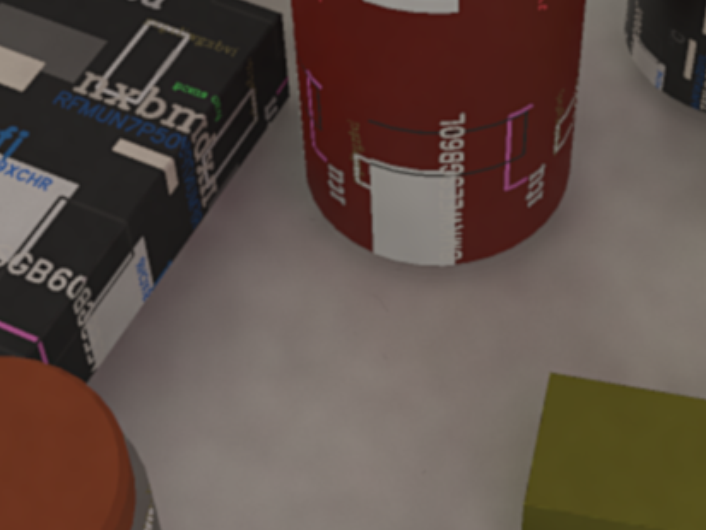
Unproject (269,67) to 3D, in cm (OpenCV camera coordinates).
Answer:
(-2.7, -6.4, 57.7)

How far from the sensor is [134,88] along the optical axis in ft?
1.81

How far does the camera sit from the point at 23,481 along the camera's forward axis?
0.39m

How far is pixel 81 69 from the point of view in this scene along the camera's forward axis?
559 millimetres

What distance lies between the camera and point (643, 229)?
56.4cm

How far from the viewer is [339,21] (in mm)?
481

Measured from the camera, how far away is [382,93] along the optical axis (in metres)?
0.49

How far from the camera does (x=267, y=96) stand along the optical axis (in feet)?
1.92

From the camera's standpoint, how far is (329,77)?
50.4cm

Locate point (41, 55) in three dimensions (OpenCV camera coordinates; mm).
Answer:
(-98, -66, 563)

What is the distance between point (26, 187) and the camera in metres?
0.53
